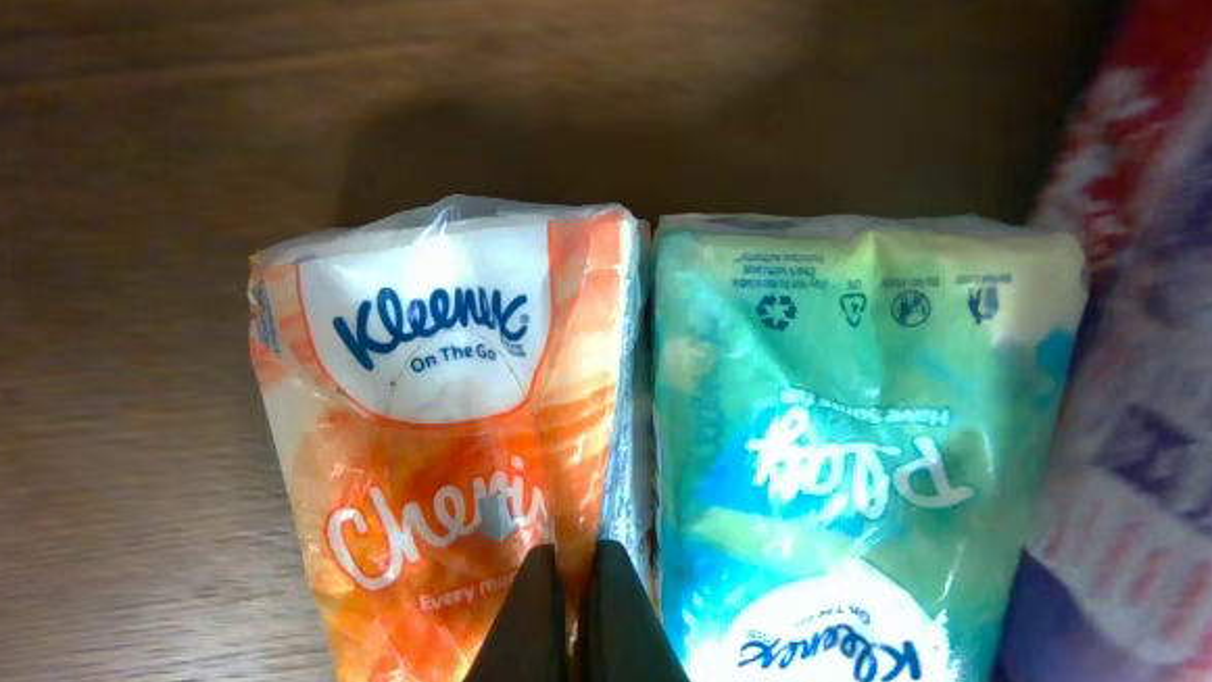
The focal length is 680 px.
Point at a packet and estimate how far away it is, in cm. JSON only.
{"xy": [445, 332], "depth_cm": 8.9}
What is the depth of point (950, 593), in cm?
9.9
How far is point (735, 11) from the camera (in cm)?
10.1
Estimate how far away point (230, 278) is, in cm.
11.3
